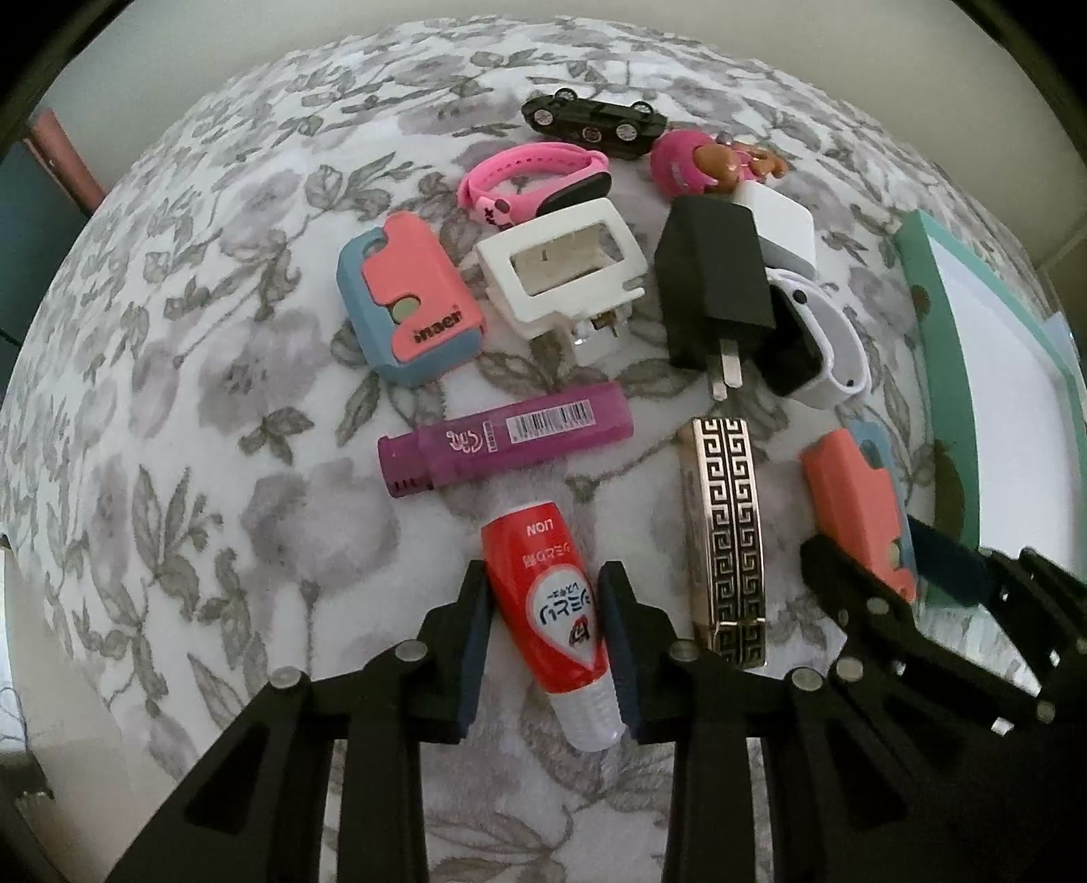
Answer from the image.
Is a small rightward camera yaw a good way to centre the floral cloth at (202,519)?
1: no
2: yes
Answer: 1: no
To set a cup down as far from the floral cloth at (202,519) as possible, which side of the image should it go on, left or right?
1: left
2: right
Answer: 2: right
